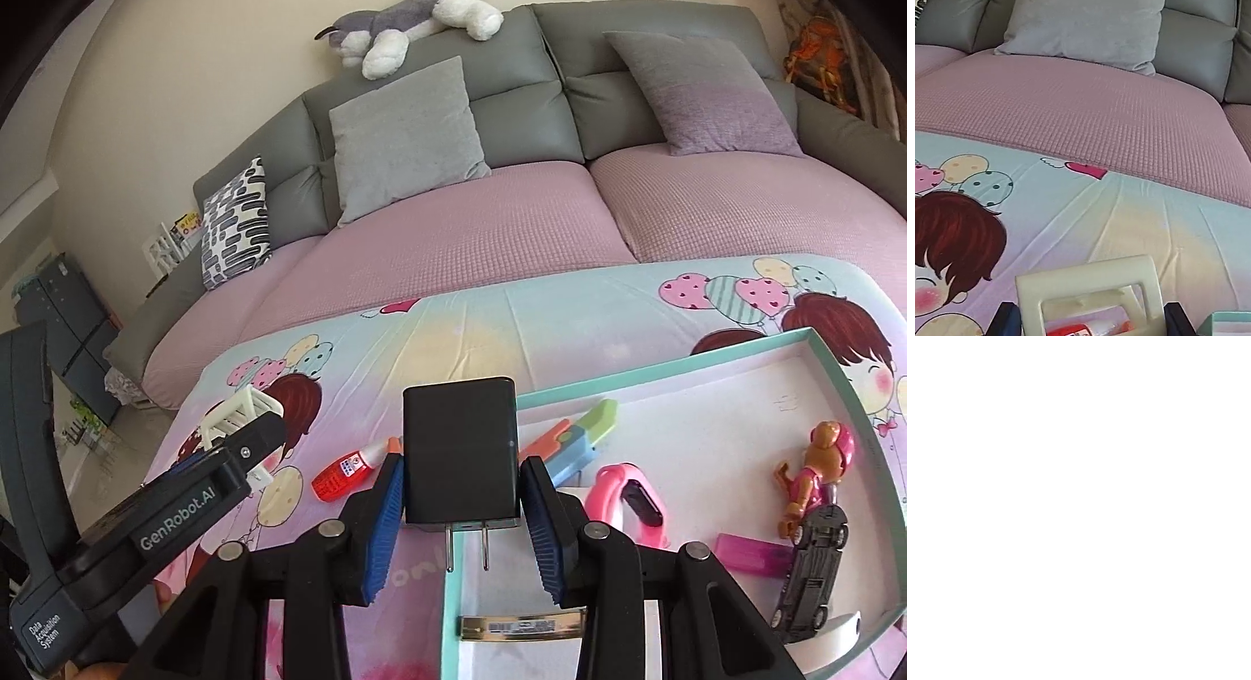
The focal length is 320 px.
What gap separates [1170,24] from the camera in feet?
2.689

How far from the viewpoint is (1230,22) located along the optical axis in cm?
85.2

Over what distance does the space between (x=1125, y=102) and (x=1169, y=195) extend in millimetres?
265

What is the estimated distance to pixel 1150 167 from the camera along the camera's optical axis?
1.414 feet

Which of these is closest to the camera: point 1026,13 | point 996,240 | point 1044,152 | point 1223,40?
point 996,240

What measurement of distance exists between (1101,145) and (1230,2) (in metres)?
0.787

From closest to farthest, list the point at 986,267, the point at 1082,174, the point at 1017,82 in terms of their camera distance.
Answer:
the point at 986,267
the point at 1082,174
the point at 1017,82

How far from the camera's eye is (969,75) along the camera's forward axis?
0.619m

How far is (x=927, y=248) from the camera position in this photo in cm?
24.9

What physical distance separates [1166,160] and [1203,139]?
0.423 ft

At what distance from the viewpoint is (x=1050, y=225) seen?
0.964 feet

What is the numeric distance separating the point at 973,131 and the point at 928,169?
12.4 cm

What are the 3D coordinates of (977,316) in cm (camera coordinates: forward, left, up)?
(20.9, 8.1, -10.9)

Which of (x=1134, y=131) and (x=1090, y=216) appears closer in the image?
(x=1090, y=216)

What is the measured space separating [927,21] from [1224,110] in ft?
3.165

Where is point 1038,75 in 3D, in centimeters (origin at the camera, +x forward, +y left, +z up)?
(64.2, 9.1, 19.8)

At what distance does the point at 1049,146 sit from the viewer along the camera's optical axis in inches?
17.10

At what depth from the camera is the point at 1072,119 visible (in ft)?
1.641

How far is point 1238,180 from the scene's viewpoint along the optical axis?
1.488 feet

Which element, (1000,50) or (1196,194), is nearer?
(1196,194)

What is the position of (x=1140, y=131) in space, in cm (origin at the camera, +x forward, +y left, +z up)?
(50.1, -9.1, 6.0)

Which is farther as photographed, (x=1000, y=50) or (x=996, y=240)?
(x=1000, y=50)

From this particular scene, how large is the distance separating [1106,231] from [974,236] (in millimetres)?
125
